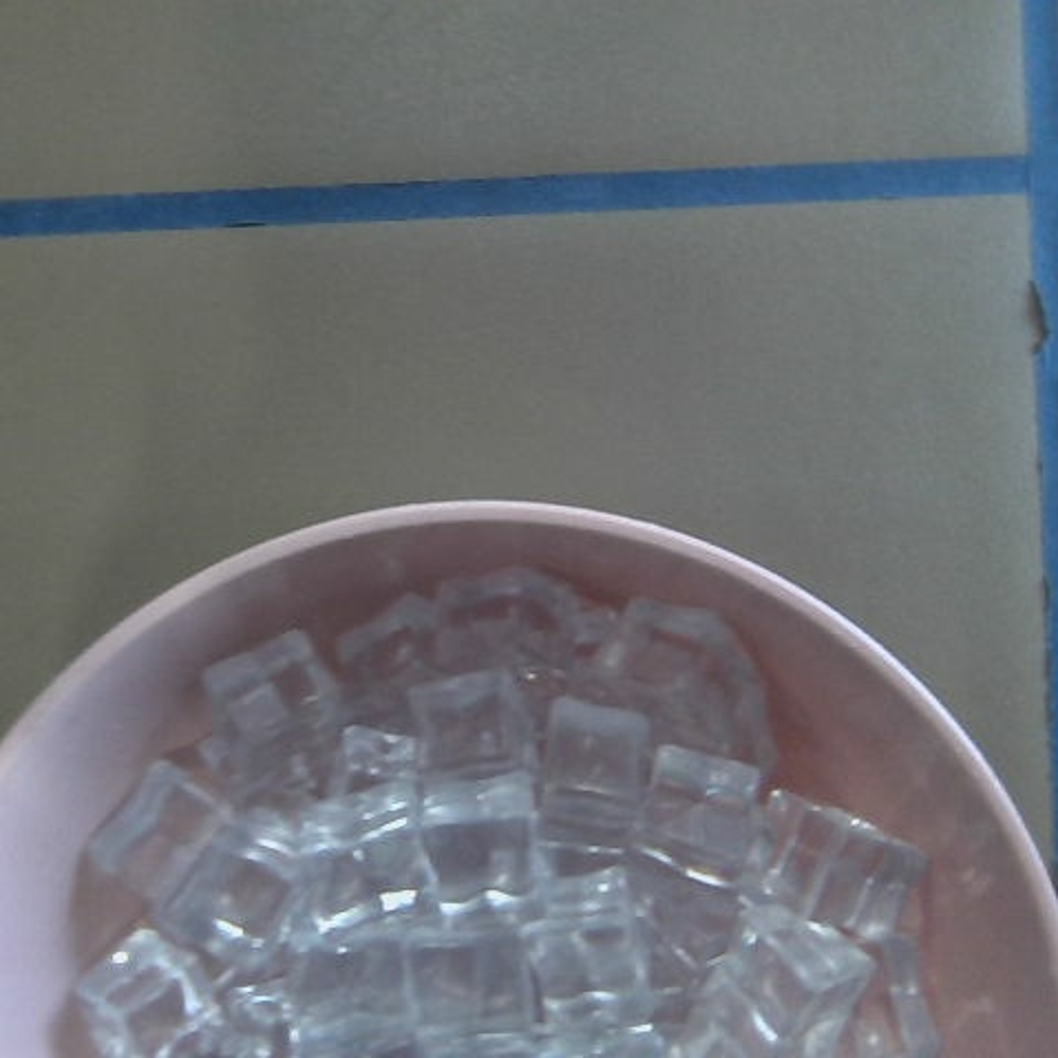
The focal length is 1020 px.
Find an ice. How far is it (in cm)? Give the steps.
Pixel: (836, 869)
Opposite edges: (809, 917), (853, 818)
Span in the image = sqrt((853 - 809)^2 + (917 - 818)^2) = 108 px
Physical span ≈ 2.3 cm
Depth = focal length * physical span / span in the image = 1020 * 2.3 / 108 = 21.7 cm
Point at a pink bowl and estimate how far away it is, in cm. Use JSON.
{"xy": [9, 919], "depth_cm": 19.5}
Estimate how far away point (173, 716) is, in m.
0.218
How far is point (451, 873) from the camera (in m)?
0.213
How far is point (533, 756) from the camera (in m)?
0.214
